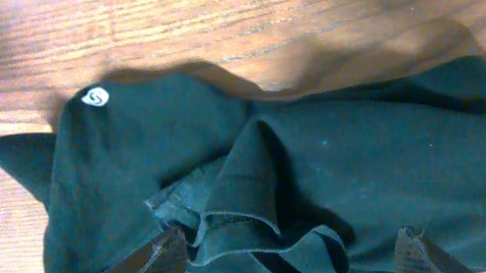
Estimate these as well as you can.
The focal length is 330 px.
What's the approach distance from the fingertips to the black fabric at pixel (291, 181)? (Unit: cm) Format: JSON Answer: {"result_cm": 11.4}
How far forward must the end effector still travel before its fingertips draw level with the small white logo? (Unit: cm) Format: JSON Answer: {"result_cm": 16.9}
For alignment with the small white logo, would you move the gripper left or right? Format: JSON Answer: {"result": "left"}
